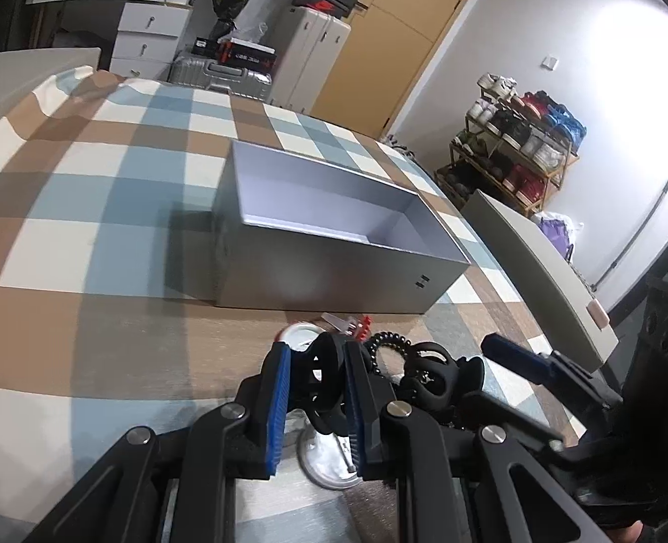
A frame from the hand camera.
Query: Is the distance from the camera to the spot at pixel (459, 42) greater than the distance to the spot at pixel (270, 463)?
Result: Yep
Query: Is it the spot at pixel (501, 325) or the spot at pixel (373, 125) that's farther from the camera? Tell me briefly.
Result: Farther: the spot at pixel (373, 125)
Query: What's the z-distance of the spot at pixel (502, 349) from the camera? Tell me briefly.
Result: I'd say 18.0 centimetres.
Query: Depth order question: does the spot at pixel (403, 440) come after the spot at pixel (551, 317) going away from the camera?
Result: Nope
Query: Work out how far the spot at pixel (373, 125) is from the spot at pixel (270, 463). Tell me briefly.
Result: Around 264.8 centimetres.
Query: How far from the spot at pixel (502, 349) is the spot at pixel (551, 317)? Tell me briefly.
Result: ~34.8 centimetres
